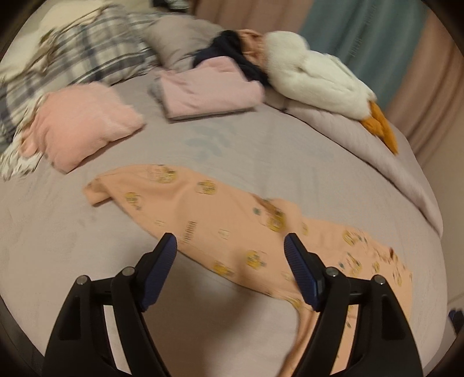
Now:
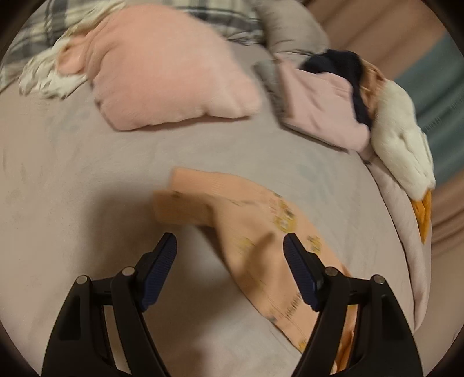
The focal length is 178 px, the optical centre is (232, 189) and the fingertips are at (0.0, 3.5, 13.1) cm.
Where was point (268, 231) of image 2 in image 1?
[154, 188]
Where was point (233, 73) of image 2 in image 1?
[114, 109]
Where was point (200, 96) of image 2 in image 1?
[96, 134]
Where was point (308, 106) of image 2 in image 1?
[183, 97]
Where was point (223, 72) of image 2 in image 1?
[106, 112]
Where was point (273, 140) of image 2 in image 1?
[163, 134]
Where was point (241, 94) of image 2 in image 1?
[124, 118]
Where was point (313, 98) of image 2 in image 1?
[186, 88]
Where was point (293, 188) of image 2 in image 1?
[180, 157]
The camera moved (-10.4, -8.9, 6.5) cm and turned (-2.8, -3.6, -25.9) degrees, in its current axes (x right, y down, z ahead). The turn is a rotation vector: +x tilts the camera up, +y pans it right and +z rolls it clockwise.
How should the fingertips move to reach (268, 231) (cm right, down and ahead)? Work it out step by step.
Same point in image 1: (154, 188)
Lens distortion: too large to triangulate
Depth ≈ 14.1 cm
Right of the camera = (x − centre x) × depth / focal length = (268 − 232) × 14.1 / 178 = 2.9 cm
Down from the camera = (y − centre y) × depth / focal length = (231 − 189) × 14.1 / 178 = 3.3 cm
Offset = (right, down, depth) − fingertips = (2.9, 3.3, 14.1) − (0.0, 3.5, 13.1) = (2.9, -0.2, 1.0) cm
Would closing now pinch that exact spot? maybe
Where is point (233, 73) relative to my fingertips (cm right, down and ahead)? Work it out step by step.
Same point in image 1: (114, 109)
Lens distortion: too large to triangulate
Depth ≈ 16.7 cm
Right of the camera ≈ 0.1 cm
Down from the camera ≈ -12.8 cm
Offset = (right, down, depth) − fingertips = (0.1, -12.8, 16.7) − (0.0, 3.5, 13.1) = (0.1, -16.3, 3.6) cm
Would closing now pinch that exact spot? no
